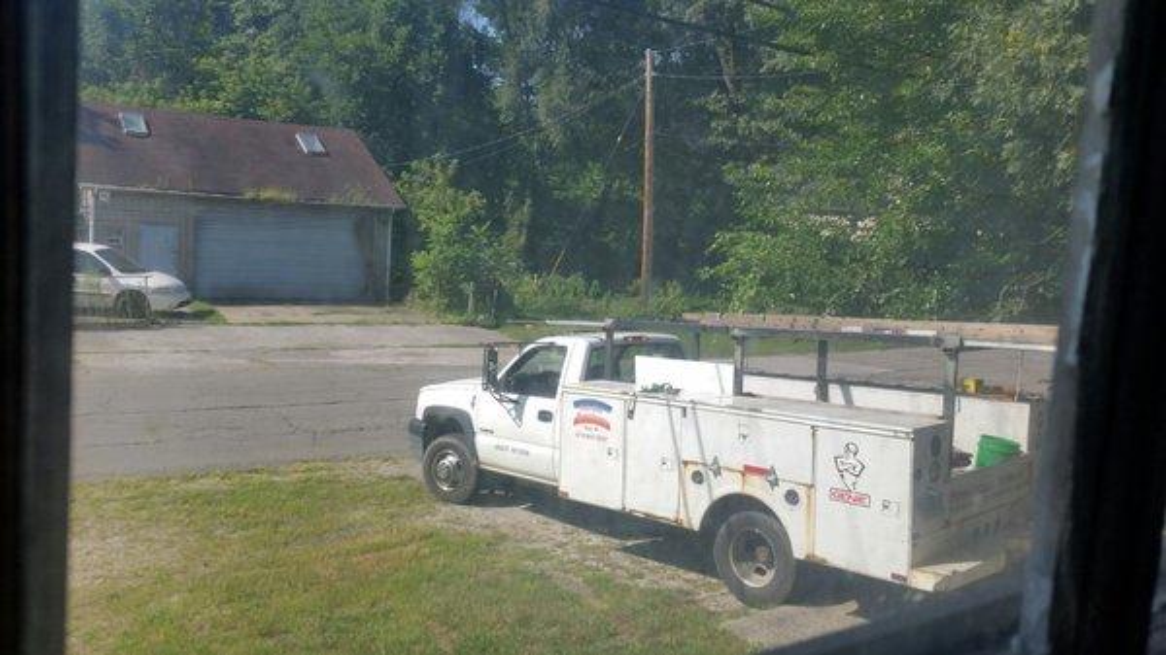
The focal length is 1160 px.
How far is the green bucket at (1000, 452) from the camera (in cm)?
720.7
